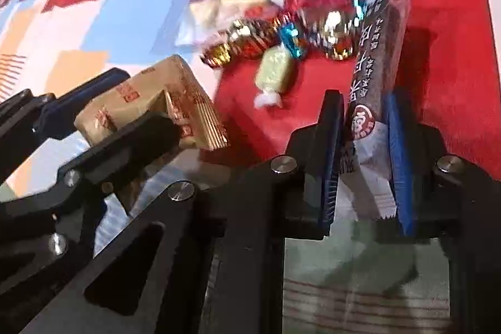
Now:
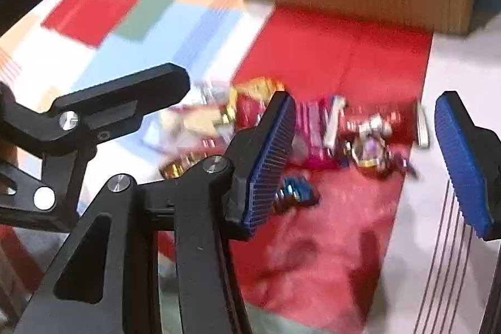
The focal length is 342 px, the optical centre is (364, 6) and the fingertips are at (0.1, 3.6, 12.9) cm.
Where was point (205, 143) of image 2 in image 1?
[250, 14]
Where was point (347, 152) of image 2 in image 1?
out of view
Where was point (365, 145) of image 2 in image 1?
out of view
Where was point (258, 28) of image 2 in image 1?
out of view
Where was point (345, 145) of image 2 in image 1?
out of view
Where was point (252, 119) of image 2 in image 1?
out of view
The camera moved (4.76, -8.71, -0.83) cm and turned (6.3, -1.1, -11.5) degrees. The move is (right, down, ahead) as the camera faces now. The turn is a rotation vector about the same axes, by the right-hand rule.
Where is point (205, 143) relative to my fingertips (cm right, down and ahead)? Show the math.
In image 1: (250, 14)
Lens distortion: too large to triangulate
Depth by eye ≈ 21.5 cm
Right of the camera ≈ -11.6 cm
Down from the camera ≈ 9.9 cm
Offset = (right, down, depth) − fingertips = (-11.6, 9.9, 21.5) − (0.1, 3.6, 12.9) = (-11.7, 6.3, 8.6) cm
Between the fingers? no
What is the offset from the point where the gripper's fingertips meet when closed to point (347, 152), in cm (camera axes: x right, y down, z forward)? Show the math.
In image 1: out of view, so can't triangulate
Depth by eye ≈ 20.7 cm
Right of the camera ≈ -1.1 cm
Down from the camera ≈ 9.4 cm
Offset = (right, down, depth) − fingertips = (-1.1, 9.4, 20.7) − (0.1, 3.6, 12.9) = (-1.2, 5.8, 7.8) cm
Between the fingers? no
